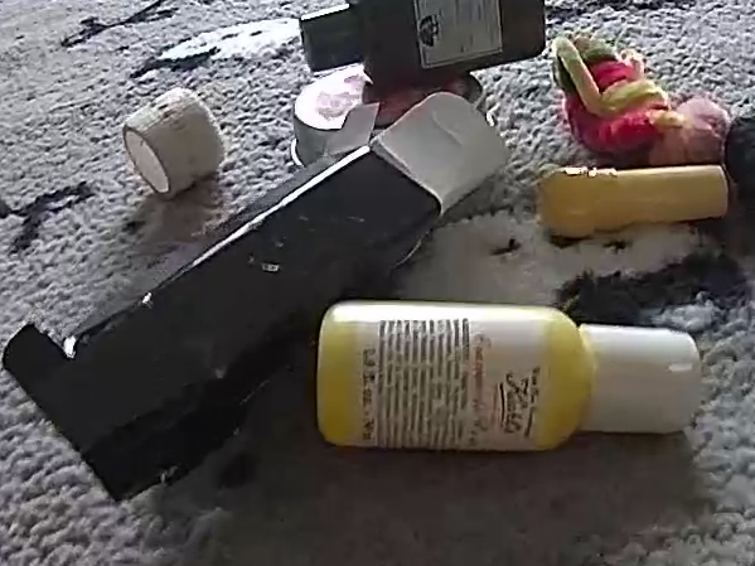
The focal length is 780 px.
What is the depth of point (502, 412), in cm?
15.6
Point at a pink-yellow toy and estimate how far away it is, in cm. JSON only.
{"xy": [620, 98], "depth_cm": 24.0}
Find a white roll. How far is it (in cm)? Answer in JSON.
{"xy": [175, 140], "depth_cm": 24.9}
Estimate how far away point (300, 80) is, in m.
0.319
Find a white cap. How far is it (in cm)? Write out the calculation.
Pixel: (643, 380)
Edges: (640, 328), (640, 433)
Size in the image = 433 − 328 = 105 px
Actual size ≈ 2.2 cm
Depth = focal length × actual size / size in the image = 780 × 2.2 / 105 = 16.3 cm
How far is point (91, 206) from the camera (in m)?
0.270
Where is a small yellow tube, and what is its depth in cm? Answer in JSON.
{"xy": [632, 198], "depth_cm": 21.9}
